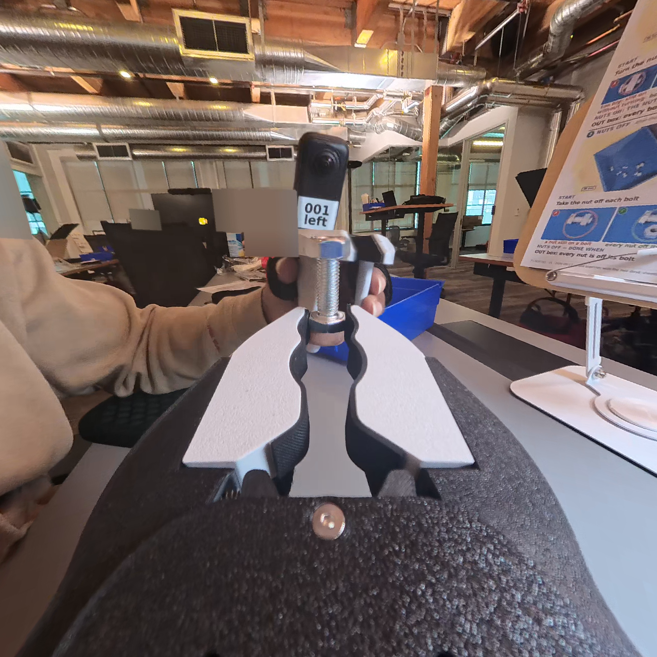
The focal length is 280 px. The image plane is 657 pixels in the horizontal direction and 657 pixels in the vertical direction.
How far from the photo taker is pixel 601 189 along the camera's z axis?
1.004ft

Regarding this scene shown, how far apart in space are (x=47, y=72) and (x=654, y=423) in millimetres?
6051

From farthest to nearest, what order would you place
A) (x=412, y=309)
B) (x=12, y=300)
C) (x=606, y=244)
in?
(x=412, y=309), (x=606, y=244), (x=12, y=300)

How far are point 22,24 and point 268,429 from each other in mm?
4378

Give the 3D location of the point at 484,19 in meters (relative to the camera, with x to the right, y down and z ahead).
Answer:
(1.718, -3.408, 3.039)

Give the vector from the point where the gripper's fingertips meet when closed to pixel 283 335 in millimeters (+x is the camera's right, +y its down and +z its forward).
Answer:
(-17, 11, -38)

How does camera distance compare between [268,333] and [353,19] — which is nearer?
[268,333]

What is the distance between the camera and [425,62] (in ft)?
10.801

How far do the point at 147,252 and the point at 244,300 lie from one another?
3.532ft

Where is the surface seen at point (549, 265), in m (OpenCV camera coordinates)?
(0.273, -0.078, 0.340)

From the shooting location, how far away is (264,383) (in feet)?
0.277

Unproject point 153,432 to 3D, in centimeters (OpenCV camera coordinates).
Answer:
(-4.4, 2.6, 6.9)

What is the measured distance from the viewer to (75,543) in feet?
0.718

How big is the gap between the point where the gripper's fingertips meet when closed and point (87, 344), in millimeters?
341

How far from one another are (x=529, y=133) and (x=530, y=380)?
562.5cm

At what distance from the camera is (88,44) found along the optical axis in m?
2.532

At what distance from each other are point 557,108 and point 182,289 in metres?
5.678

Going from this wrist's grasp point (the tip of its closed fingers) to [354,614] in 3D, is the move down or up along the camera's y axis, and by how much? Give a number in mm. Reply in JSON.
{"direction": "down", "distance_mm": 49}

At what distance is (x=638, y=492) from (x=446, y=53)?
5.331 m

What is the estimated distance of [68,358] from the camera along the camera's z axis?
1.035 ft

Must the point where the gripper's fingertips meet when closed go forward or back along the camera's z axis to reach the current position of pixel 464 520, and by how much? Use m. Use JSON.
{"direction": "back", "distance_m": 0.094}

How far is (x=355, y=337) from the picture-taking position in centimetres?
10.4

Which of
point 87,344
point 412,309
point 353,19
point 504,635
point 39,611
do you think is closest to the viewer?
point 504,635

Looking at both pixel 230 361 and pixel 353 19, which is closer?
pixel 230 361

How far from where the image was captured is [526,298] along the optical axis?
136.67 inches

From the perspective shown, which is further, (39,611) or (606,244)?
(606,244)

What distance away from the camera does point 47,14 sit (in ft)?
7.895
